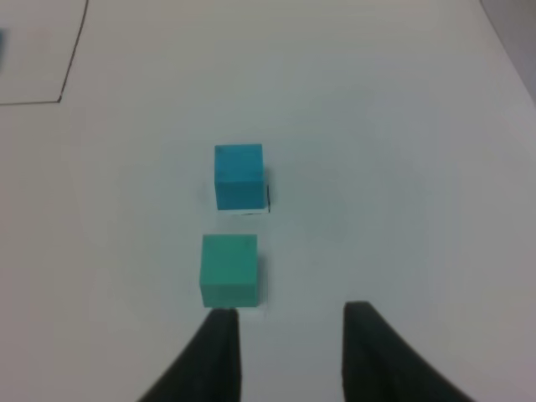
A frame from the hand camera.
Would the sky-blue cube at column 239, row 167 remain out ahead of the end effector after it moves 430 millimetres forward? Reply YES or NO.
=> NO.
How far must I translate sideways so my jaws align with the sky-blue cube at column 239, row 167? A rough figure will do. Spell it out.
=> Nineteen millimetres to the left.
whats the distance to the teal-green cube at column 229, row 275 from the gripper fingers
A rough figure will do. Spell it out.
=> Two hundred forty-two millimetres.
